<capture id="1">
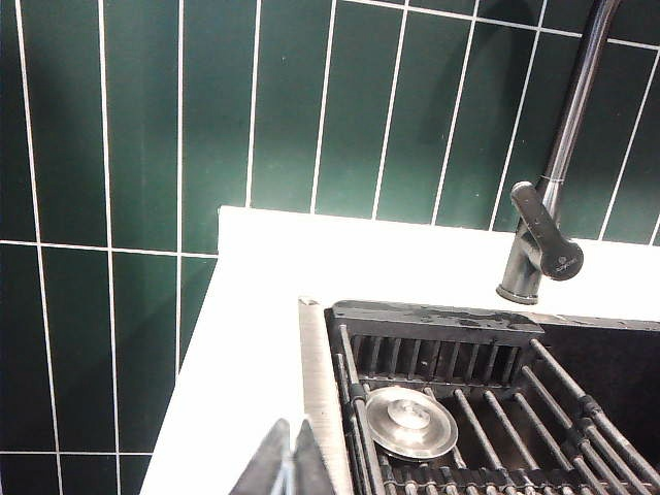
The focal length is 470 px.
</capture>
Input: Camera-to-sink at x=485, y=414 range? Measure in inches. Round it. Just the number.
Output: 18
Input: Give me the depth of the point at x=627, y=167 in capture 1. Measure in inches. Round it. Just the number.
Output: 24
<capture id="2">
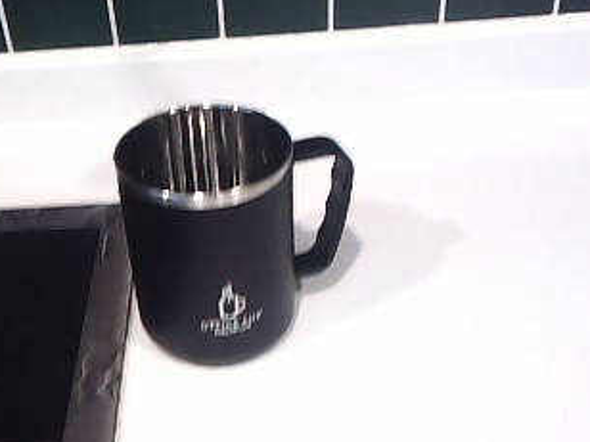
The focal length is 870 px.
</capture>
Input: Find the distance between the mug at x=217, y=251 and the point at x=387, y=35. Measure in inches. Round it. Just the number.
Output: 12
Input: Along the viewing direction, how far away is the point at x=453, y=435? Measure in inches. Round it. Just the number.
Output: 16
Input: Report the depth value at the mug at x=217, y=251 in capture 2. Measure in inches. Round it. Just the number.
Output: 15
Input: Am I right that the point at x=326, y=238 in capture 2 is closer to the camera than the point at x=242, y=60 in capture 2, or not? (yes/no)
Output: yes
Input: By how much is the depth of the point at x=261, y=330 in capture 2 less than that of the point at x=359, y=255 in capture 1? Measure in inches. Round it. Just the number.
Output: 6
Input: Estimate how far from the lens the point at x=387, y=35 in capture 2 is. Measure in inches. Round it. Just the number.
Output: 25
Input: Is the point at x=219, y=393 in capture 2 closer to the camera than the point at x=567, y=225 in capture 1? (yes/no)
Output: yes
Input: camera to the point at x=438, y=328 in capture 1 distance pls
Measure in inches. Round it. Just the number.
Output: 18
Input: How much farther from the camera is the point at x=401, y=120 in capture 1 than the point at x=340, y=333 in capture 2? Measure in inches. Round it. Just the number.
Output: 3
